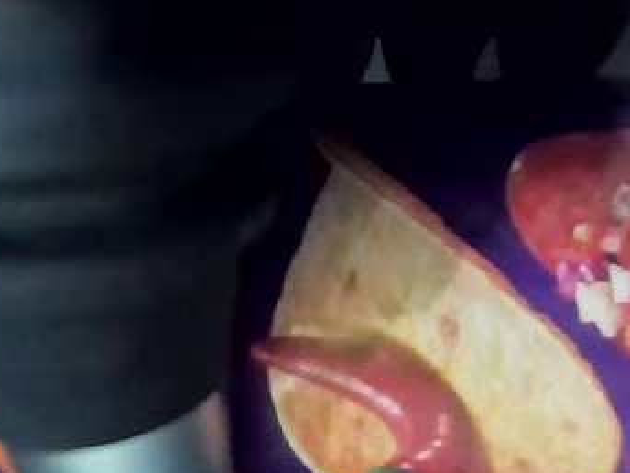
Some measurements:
Q1. How far does the surface at (502, 246) sit from the surface at (438, 288) (millimetres)?
A1. About 10 millimetres, straight-line.

Q2. distance camera the surface at (596, 433)
Give it in millimetres.
A2. I'd say 71 millimetres.

Q3. Report the point-to-point distance between the surface at (596, 433) and the surface at (356, 283). Give it in millimetres.
A3. Roughly 38 millimetres in a straight line.

Q4. Depth reading at the surface at (356, 283) (millimetres)?
A4. About 74 millimetres from the camera.

Q5. How far does the surface at (244, 354) lie from the point of view of this shot (millimetres)?
A5. Somewhere near 76 millimetres.

Q6. Depth estimate for the surface at (621, 314), please. Give it in millimetres.
A6. The surface at (621, 314) sits about 69 millimetres away.

